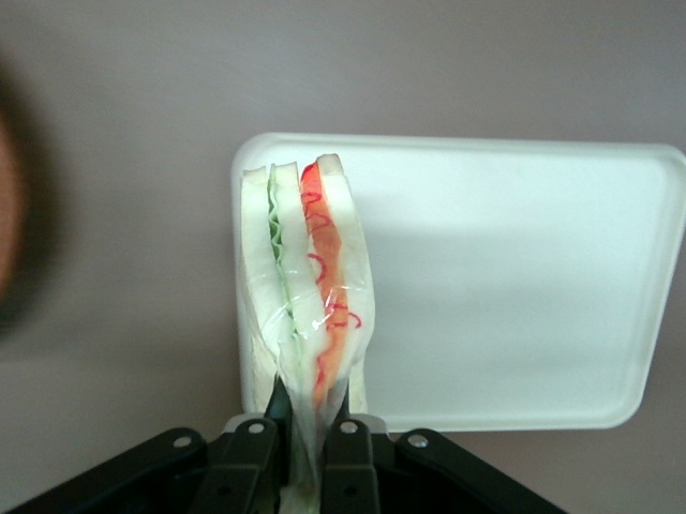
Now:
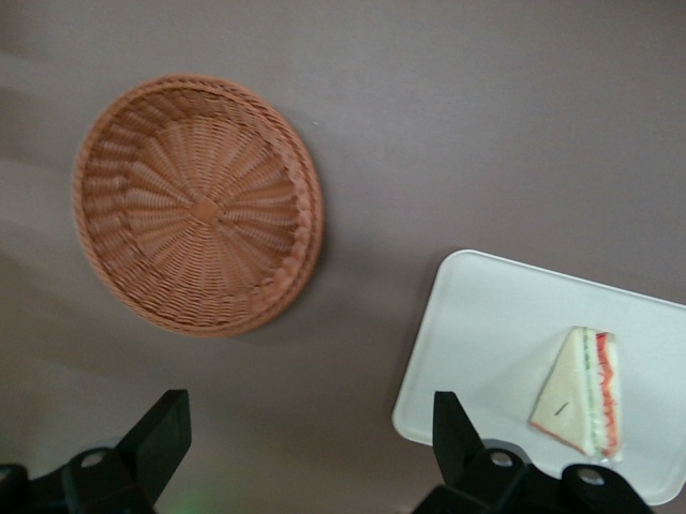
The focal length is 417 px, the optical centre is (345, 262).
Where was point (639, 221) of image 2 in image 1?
[504, 35]
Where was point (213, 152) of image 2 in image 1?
out of view
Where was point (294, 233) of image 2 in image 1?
out of view
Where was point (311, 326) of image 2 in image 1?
[88, 313]
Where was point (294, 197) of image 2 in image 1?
out of view
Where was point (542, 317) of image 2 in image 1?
[411, 213]
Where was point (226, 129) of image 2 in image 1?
out of view
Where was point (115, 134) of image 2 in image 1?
out of view
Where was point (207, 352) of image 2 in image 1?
out of view
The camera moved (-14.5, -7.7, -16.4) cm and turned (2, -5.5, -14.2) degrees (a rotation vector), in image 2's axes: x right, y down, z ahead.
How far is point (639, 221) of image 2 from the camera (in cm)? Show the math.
In image 1: (504, 35)
Lens distortion: small
Corrected for the turn = (504, 35) rotated by (-2, 5.5, 14.2) degrees = (600, 95)
Shift in y = 95 − 221 = -126 px
Pixels from centre = 95 − 262 = -167 px
Depth = (focal length × move down − pixels from centre × move ahead) / shift = (417 × (-7.7) − (-167) × (-16.4)) / (-126) = (-3210.9 − 2738.8) / (-126) = -5949.7 / (-126) = 47.2 cm
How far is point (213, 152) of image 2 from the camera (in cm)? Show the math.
In image 1: out of view, so can't triangulate
Depth ≈ 48.5 cm
